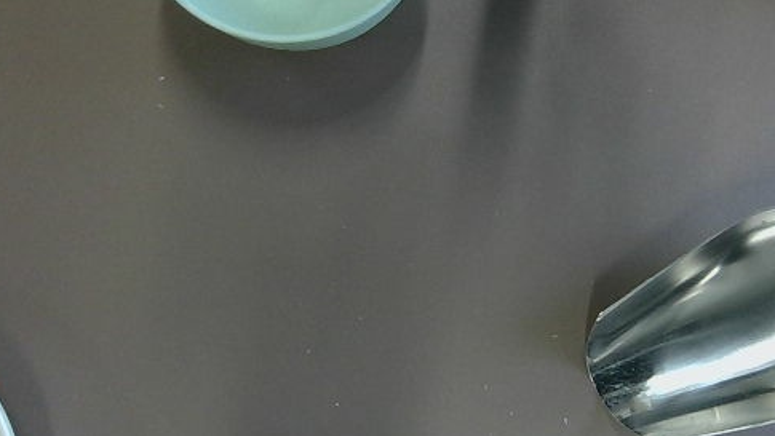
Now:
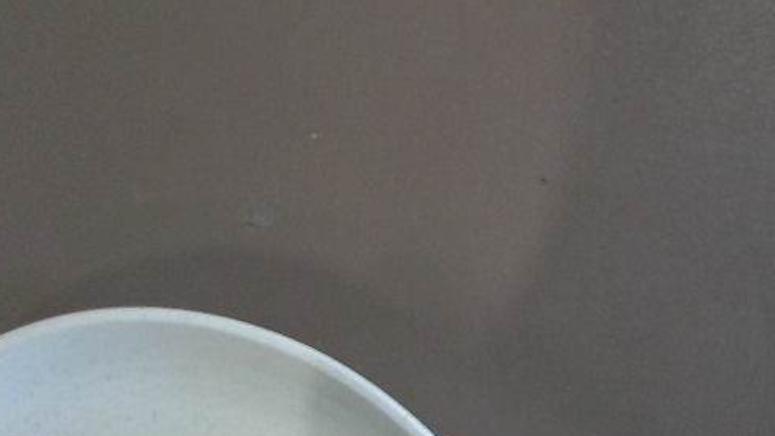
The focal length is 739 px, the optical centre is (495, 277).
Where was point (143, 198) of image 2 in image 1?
out of view
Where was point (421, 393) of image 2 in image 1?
out of view
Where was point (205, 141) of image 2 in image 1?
out of view
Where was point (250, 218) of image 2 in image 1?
out of view
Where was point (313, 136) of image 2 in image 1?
out of view
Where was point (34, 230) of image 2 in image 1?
out of view
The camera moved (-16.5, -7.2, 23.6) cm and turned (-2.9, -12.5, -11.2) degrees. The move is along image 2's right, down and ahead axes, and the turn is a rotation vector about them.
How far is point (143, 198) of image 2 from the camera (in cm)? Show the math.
Same point in image 1: out of view, so can't triangulate
Depth ≈ 19.9 cm
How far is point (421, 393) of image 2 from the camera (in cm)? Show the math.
Same point in image 1: out of view, so can't triangulate
Depth ≈ 18.5 cm
